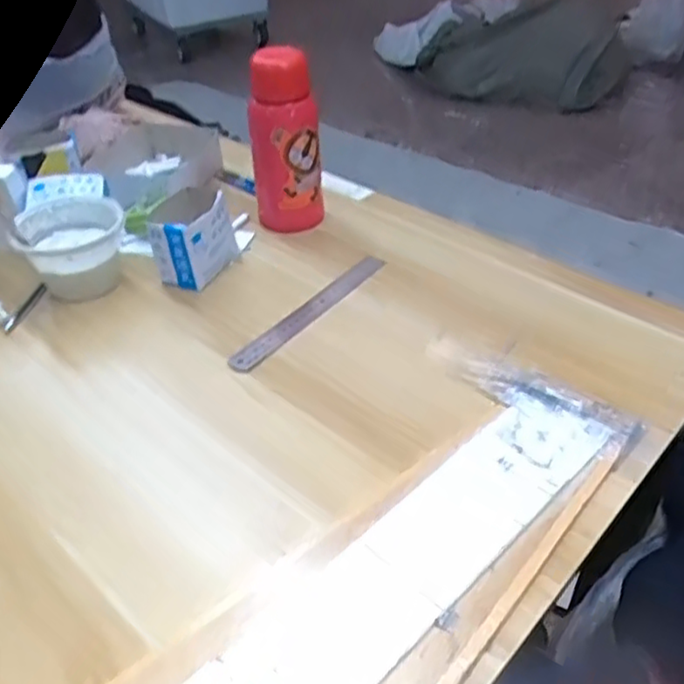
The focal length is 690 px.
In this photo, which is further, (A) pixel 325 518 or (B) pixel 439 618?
(A) pixel 325 518

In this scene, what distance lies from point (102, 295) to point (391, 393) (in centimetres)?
33.8

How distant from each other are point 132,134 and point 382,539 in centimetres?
71.6

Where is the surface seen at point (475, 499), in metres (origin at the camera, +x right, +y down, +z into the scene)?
(0.096, 0.114, 0.499)

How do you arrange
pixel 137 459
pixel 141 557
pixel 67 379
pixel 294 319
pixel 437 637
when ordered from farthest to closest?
pixel 294 319
pixel 67 379
pixel 137 459
pixel 141 557
pixel 437 637

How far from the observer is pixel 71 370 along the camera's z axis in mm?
631

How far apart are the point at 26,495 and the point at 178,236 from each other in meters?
0.29

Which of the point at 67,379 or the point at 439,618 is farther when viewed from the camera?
the point at 67,379

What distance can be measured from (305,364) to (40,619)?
0.29 m

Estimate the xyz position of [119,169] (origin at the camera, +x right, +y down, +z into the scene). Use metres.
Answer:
(-0.310, -0.241, 0.962)

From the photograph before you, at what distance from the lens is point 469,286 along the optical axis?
738 millimetres

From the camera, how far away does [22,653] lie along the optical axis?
1.411 feet

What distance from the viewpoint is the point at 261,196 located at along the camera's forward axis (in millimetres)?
835

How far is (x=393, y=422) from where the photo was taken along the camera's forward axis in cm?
58.4

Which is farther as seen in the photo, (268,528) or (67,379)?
(67,379)

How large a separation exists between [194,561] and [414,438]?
0.651 feet

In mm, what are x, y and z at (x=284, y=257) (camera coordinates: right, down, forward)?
(-66, -97, 796)

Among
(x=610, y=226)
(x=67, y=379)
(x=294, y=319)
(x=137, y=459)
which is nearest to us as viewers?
(x=137, y=459)

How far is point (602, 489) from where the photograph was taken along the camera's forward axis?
51.8 cm

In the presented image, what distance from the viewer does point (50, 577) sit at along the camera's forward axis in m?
0.47

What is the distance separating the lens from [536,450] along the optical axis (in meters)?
0.54

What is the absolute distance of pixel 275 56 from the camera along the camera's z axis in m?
0.74

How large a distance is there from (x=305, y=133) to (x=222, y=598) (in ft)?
1.67
